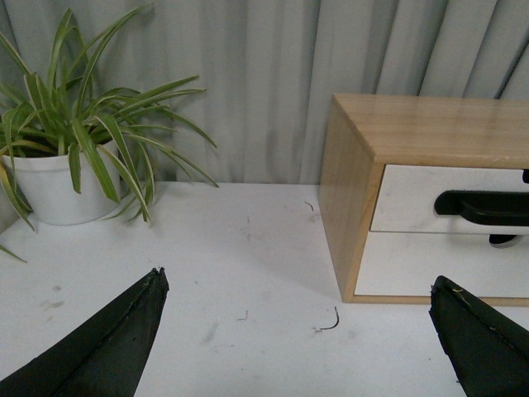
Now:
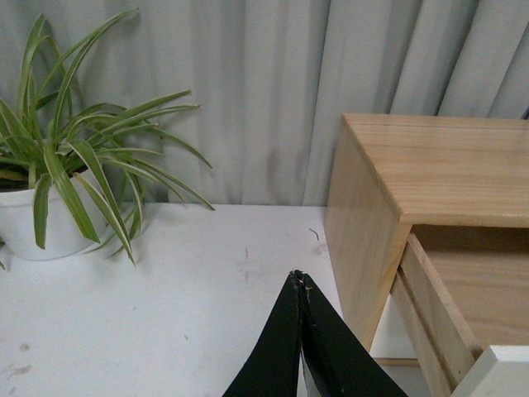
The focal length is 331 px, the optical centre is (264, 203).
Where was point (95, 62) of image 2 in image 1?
[115, 50]
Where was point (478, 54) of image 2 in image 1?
[451, 41]
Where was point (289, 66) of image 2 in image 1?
[286, 53]
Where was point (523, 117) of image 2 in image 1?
[495, 97]
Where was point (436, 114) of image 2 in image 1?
[417, 97]
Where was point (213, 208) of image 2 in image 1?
[217, 185]
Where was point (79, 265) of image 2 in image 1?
[99, 229]
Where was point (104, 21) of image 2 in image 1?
[124, 13]
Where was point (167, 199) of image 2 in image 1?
[175, 178]
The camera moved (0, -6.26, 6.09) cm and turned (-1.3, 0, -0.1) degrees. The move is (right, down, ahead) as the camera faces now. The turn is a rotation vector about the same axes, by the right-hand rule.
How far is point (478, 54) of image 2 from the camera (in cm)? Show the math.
Same point in image 1: (451, 41)
Lens distortion: small
With the camera's turn undone = (451, 41) rotated by (1.3, 0, 0.1) degrees = (453, 32)
Disparity in x = 453 - 478 = -25 px
Pixels from centre = 453 - 264 = 189 px
Depth = (focal length * move right - pixels from centre * move ahead) / disparity = (331 * 0 - 189 * 6.09) / (-25) = (0 - 1151.01) / (-25) = -1151.01 / (-25) = 46.0 cm
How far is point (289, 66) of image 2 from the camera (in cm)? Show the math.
Same point in image 1: (286, 53)
Lens distortion: small
With the camera's turn undone = (286, 53) rotated by (1.3, 0, 0.1) degrees = (287, 44)
Disparity in y = 44 - 66 = -22 px
Pixels from centre = 44 - 203 = -159 px
Depth = (focal length * move down - pixels from centre * move ahead) / disparity = (331 * (-6.26) - (-159) * 6.09) / (-22) = (-2072.06 - (-968.31)) / (-22) = -1103.75 / (-22) = 50.2 cm
